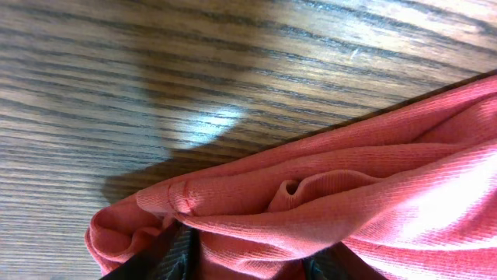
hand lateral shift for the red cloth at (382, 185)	3.4 cm right
